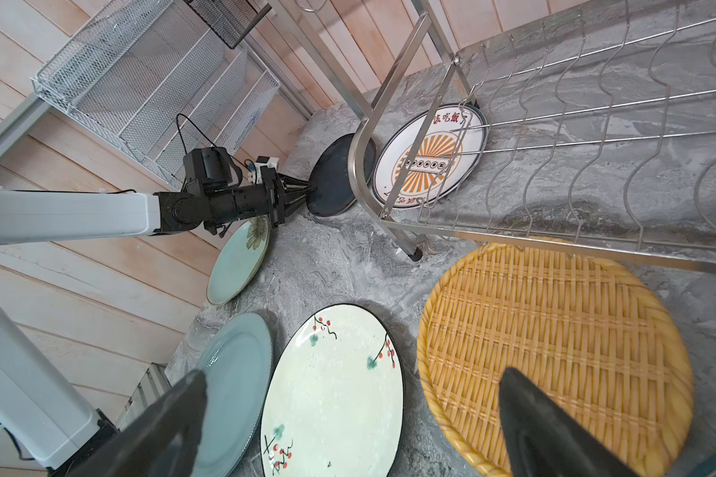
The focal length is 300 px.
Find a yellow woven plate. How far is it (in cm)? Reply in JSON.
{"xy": [555, 315], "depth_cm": 23.5}
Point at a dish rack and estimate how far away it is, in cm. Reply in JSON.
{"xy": [144, 67], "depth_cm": 61.4}
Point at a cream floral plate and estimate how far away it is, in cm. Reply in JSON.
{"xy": [332, 417], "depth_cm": 31.7}
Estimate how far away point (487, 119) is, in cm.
41.6
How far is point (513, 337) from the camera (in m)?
0.247
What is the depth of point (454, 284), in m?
0.295
